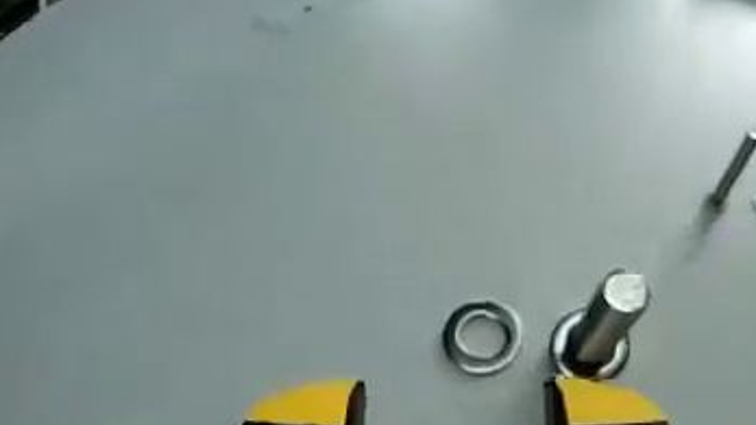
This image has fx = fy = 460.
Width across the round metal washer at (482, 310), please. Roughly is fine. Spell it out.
Four centimetres.

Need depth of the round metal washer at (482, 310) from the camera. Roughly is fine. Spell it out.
Twenty-one centimetres.

